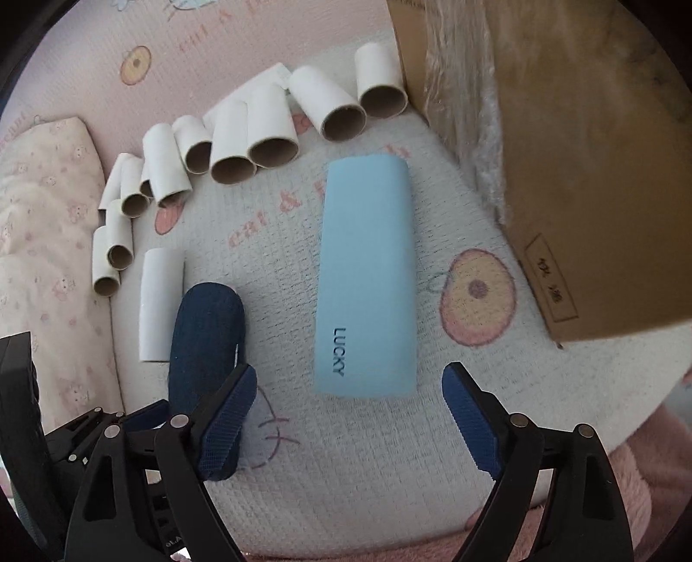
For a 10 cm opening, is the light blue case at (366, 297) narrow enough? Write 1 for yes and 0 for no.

1

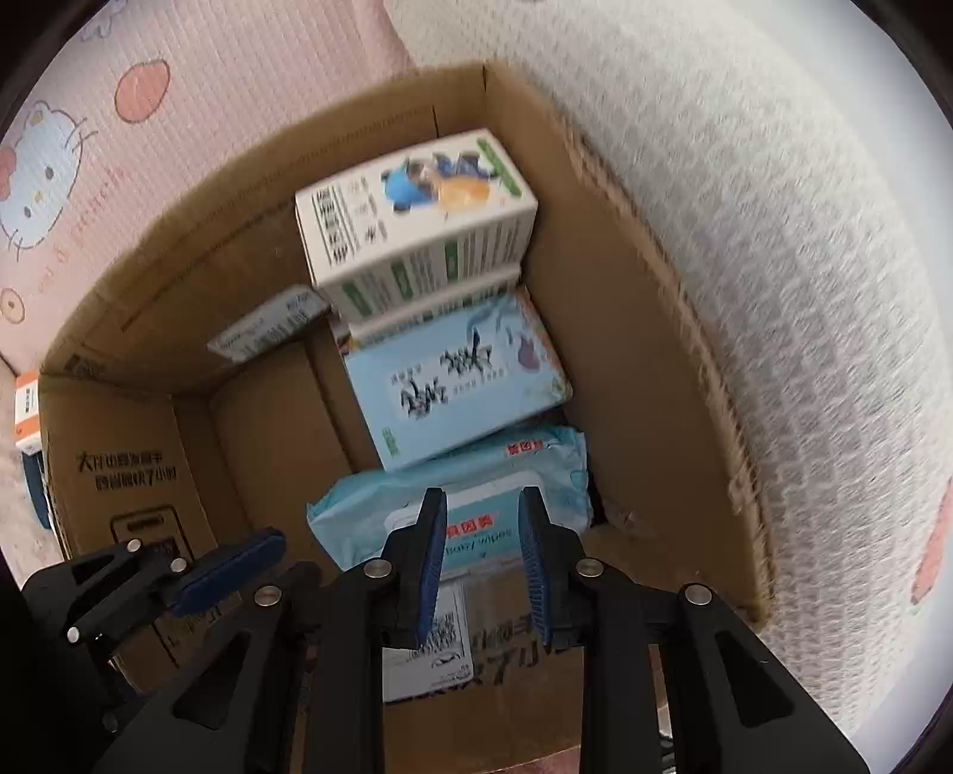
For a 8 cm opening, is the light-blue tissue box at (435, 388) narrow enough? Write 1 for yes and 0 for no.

1

